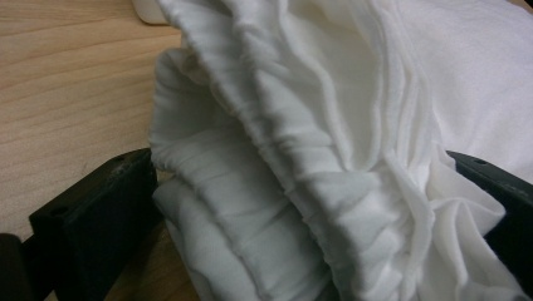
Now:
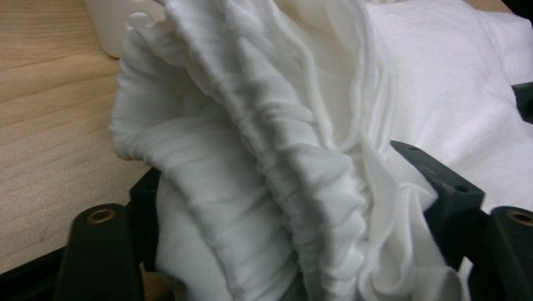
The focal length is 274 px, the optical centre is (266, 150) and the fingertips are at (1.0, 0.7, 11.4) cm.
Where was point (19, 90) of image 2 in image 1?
[63, 46]
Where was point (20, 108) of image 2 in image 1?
[64, 61]
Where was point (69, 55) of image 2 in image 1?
[106, 19]
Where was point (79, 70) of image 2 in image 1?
[115, 32]
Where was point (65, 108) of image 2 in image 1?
[104, 63]
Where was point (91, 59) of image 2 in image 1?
[125, 23]
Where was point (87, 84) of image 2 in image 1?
[122, 44]
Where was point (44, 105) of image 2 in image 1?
[85, 60]
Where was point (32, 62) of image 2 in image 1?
[73, 22]
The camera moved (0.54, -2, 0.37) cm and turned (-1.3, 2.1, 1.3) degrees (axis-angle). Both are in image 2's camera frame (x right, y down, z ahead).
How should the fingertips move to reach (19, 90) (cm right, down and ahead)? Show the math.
In image 1: (63, 46)
Lens distortion: small
With the camera's turn undone = (63, 46) rotated by (1.3, -2.1, -1.3) degrees = (43, 41)
Shift in y = 41 − 90 = -49 px
Pixels from centre = 41 − 150 = -109 px
Depth = (focal length × move down − pixels from centre × move ahead) ÷ shift = (274 × (-2) − (-109) × 0.37) ÷ (-49) = (-548 − (-40.33)) ÷ (-49) = -507.67 ÷ (-49) = 10.4 cm
Right of the camera = (x − centre x) × depth ÷ focal length = (19 − 266) × 10.4 ÷ 274 = -9.4 cm
Down from the camera = (y − centre y) × depth ÷ focal length = (90 − 150) × 10.4 ÷ 274 = -2.3 cm
Offset = (right, down, depth) − fingertips = (-9.4, -2.3, 10.4) − (1.0, 0.7, 11.4) = (-10.4, -3.0, -1.0) cm
Between the fingers? no
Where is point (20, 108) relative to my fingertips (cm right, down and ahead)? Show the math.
In image 1: (64, 61)
Lens distortion: small
With the camera's turn undone = (64, 61) rotated by (1.3, -2.1, -1.3) degrees = (44, 56)
Shift in y = 56 − 108 = -52 px
Pixels from centre = 56 − 150 = -94 px
Depth = (focal length × move down − pixels from centre × move ahead) ÷ shift = (274 × (-2) − (-94) × 0.37) ÷ (-52) = (-548 − (-34.78)) ÷ (-52) = -513.22 ÷ (-52) = 9.9 cm
Right of the camera = (x − centre x) × depth ÷ focal length = (20 − 266) × 9.9 ÷ 274 = -8.9 cm
Down from the camera = (y − centre y) × depth ÷ focal length = (108 − 150) × 9.9 ÷ 274 = -1.5 cm
Offset = (right, down, depth) − fingertips = (-8.9, -1.5, 9.9) − (1.0, 0.7, 11.4) = (-9.9, -2.2, -1.5) cm
Between the fingers? no
